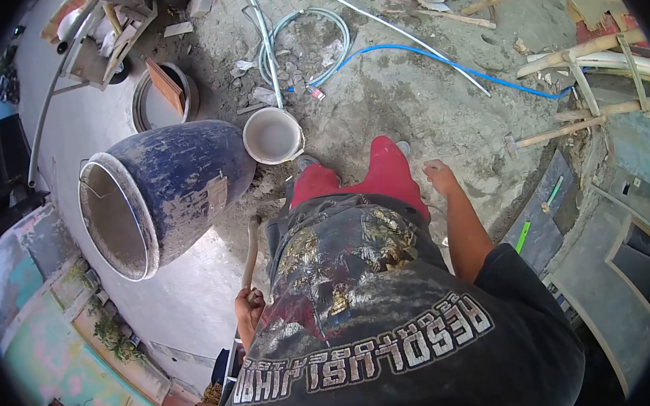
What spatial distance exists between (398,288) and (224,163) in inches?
32.54

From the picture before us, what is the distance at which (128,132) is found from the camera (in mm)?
1261

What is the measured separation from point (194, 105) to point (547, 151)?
7.716 feet

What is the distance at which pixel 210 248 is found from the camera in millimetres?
1692

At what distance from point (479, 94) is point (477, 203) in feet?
2.139

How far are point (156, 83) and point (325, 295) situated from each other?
1.454m

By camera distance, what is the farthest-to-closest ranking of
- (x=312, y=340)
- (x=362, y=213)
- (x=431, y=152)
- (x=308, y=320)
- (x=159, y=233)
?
(x=431, y=152) > (x=159, y=233) > (x=362, y=213) > (x=308, y=320) > (x=312, y=340)

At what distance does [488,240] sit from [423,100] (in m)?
0.896

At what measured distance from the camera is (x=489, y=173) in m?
1.054

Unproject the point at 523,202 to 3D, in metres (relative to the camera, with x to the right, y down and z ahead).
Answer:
(1.365, -0.005, 1.177)

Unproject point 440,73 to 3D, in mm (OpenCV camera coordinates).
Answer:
(623, -704, 1017)

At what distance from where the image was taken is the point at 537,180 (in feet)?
3.637

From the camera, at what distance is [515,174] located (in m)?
1.190

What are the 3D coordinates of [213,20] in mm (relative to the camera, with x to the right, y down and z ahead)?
(-595, -965, 845)

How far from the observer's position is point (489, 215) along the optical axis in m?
1.244

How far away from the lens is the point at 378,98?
3.572 feet

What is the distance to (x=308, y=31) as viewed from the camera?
3.155ft

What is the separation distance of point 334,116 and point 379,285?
1.109m

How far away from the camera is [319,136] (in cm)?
124.7

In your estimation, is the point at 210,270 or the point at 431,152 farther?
the point at 210,270

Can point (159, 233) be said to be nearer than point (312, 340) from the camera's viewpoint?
No

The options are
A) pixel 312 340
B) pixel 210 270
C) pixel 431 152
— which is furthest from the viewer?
pixel 210 270

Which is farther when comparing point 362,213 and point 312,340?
point 362,213
